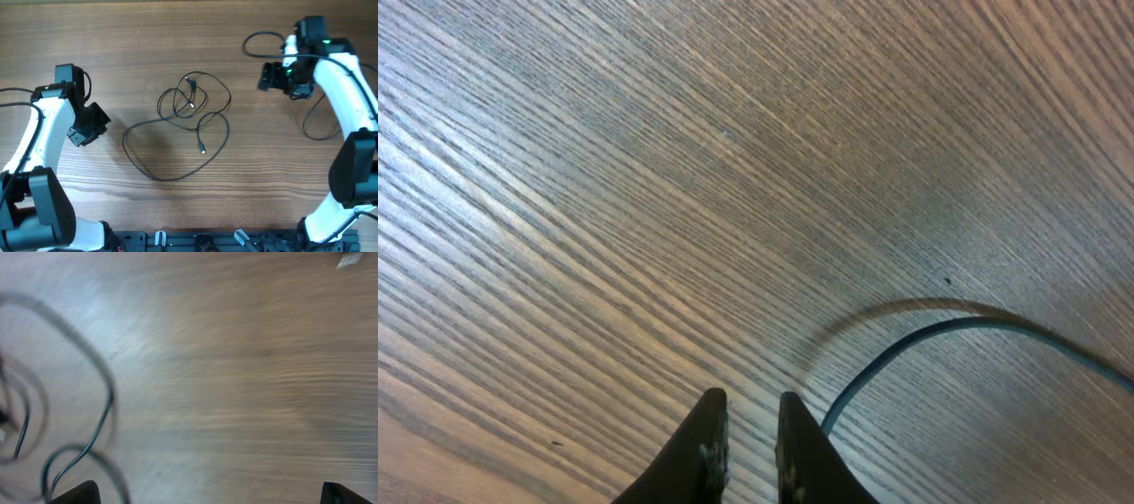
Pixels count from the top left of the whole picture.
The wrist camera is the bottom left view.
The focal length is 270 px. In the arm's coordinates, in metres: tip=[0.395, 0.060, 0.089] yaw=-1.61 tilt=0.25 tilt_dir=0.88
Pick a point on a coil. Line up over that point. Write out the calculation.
Coil: pixel (26, 419)
Going straight down, the gripper lands at: (242, 409)
Offset right in the picture ≈ -0.197 m
Offset up in the picture ≈ -0.026 m
Picture right, in the arm's axes = (cos(yaw), sin(yaw)) = (cos(-1.61), sin(-1.61)) = (-0.039, -0.999)
Picture up, in the arm's axes = (-sin(yaw), cos(yaw)) = (0.999, -0.039)
Move = offset right × picture right + offset up × picture up = -0.197 × (-0.039, -0.999) + (-0.026) × (0.999, -0.039) = (-0.018, 0.198) m
Goal = tip + move = (0.395, 0.060) + (-0.018, 0.198) = (0.377, 0.258) m
Length of the move = √((-0.018)² + 0.198²) = 0.199 m
Lined up to begin with (within 0.02 m)? 0.199 ≥ 0.02, so no
